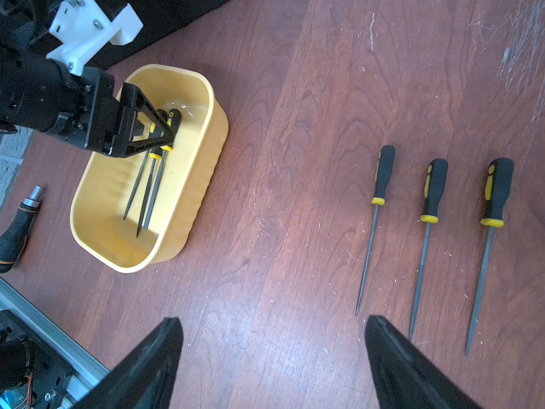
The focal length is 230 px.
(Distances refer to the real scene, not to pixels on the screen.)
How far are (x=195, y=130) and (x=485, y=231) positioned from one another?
1.222 ft

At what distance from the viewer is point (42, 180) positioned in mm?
454

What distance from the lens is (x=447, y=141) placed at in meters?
0.244

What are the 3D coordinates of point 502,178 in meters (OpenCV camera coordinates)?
(0.212, -0.023, 0.208)

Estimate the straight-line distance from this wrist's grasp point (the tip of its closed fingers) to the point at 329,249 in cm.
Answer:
17.8

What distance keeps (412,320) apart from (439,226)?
0.093m

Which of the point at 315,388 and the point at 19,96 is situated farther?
the point at 315,388

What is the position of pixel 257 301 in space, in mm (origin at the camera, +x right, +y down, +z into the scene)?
(-18, 109, 279)

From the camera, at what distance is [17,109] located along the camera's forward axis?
0.187 meters

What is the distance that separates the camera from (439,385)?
0.062m

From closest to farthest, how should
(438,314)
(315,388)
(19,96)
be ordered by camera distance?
(19,96), (438,314), (315,388)

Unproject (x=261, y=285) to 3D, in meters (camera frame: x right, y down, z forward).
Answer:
(-0.013, 0.091, 0.281)

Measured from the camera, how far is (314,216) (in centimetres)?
27.4

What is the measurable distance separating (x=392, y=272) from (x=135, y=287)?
0.345 metres

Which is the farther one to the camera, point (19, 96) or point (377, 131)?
point (377, 131)

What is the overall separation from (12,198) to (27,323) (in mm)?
246

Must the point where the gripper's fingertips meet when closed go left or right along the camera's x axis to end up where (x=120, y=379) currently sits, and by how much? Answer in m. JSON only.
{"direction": "left", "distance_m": 0.045}

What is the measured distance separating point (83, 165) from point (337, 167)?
446 millimetres

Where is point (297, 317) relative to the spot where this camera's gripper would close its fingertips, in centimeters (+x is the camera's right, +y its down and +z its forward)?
(2.6, 7.0, 16.6)

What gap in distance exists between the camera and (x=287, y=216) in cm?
28.4

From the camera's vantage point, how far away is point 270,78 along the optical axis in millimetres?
324

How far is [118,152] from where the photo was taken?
0.834 ft

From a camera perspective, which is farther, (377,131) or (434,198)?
(377,131)

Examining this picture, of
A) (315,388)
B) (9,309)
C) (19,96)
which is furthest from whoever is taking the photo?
(9,309)

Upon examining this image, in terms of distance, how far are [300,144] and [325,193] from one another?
0.068 m

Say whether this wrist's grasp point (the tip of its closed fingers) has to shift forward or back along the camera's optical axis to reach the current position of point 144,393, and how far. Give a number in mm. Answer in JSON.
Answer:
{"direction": "back", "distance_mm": 26}

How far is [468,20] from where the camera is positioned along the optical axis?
10.12 inches
